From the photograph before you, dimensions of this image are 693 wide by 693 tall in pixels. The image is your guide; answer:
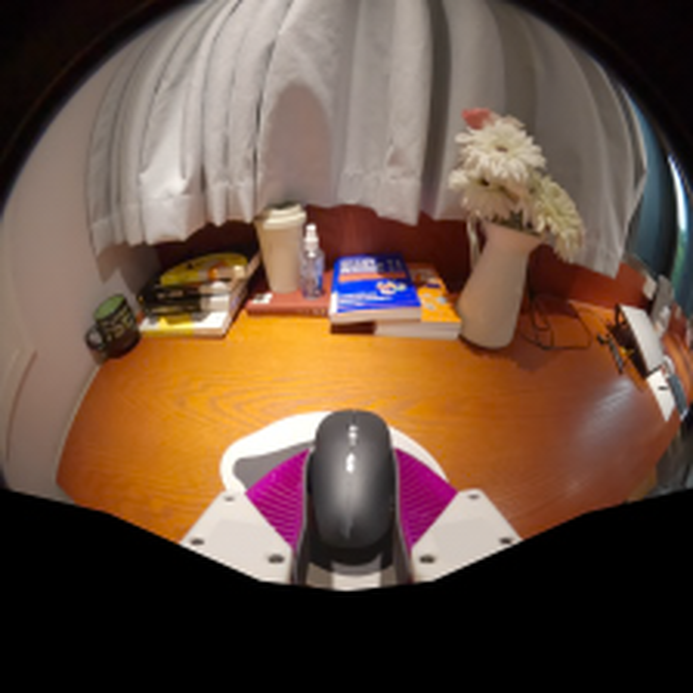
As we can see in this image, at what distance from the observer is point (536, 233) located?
0.28 metres

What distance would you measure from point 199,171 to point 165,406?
34.7 cm

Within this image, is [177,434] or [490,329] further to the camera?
[490,329]

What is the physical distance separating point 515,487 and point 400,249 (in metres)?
0.51

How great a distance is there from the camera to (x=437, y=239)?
0.55m

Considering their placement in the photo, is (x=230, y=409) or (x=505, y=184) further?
(x=230, y=409)

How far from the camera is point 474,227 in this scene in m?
0.44

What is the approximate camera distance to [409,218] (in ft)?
1.19

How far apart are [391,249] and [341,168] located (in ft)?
0.69

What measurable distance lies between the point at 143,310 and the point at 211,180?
318 mm

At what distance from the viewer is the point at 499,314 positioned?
0.40m

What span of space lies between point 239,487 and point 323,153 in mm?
499

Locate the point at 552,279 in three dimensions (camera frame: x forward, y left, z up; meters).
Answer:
(0.585, -0.582, 0.187)

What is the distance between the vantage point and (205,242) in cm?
54.5

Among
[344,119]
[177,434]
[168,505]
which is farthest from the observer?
[344,119]

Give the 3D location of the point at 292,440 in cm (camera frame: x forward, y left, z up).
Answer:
(30.7, 6.6, -11.4)

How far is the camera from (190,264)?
0.47 m

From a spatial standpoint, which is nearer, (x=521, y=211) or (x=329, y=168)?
(x=521, y=211)

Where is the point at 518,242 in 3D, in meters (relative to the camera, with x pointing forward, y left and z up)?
(0.319, -0.252, 0.151)

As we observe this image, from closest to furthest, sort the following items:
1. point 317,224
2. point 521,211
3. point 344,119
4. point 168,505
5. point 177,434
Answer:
point 168,505
point 521,211
point 177,434
point 344,119
point 317,224

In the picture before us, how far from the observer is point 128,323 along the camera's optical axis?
0.39 m

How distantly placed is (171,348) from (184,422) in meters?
0.18

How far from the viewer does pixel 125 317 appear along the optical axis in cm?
37.7
